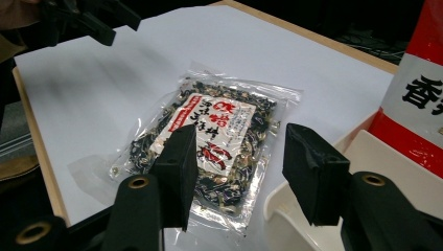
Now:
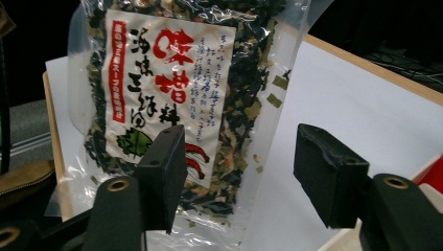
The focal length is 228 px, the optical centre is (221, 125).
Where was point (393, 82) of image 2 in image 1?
[350, 55]
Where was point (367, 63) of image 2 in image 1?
[328, 40]
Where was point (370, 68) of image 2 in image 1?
[330, 45]
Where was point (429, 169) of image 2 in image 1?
[369, 120]
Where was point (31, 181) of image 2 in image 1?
[17, 173]
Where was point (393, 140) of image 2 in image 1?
[348, 104]
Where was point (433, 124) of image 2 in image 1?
[381, 88]
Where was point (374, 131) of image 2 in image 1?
[332, 98]
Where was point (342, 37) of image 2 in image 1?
[312, 21]
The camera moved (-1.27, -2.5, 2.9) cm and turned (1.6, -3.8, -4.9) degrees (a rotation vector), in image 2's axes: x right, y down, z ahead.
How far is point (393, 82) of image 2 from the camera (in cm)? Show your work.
In image 1: (350, 55)
Lens distortion: small
Corrected for the turn = (350, 55) rotated by (-1.6, 3.8, 4.9) degrees = (375, 71)
Parallax in x = 375 − 393 = -18 px
Pixels from centre = 375 − 221 = 154 px
Depth = (focal length × move right − pixels from centre × move ahead) ÷ parallax = (228 × (-1.27) − 154 × 2.9) ÷ (-18) = (-289.56 − 446.6) ÷ (-18) = -736.16 ÷ (-18) = 40.9 cm
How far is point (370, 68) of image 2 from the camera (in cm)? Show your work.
In image 1: (330, 45)
Lens distortion: small
Corrected for the turn = (330, 45) rotated by (-1.6, 3.8, 4.9) degrees = (355, 60)
Parallax in x = 355 − 370 = -15 px
Pixels from centre = 355 − 221 = 134 px
Depth = (focal length × move right − pixels from centre × move ahead) ÷ parallax = (228 × (-1.27) − 134 × 2.9) ÷ (-15) = (-289.56 − 388.6) ÷ (-15) = -678.16 ÷ (-15) = 45.2 cm
